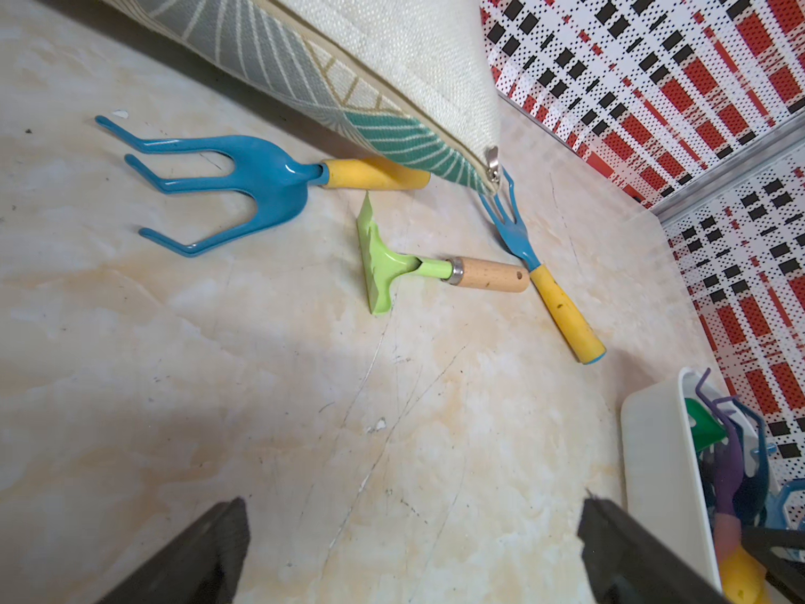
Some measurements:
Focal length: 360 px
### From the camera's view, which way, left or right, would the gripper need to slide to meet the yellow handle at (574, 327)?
Right.

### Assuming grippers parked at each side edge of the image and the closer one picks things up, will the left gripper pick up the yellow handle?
No.

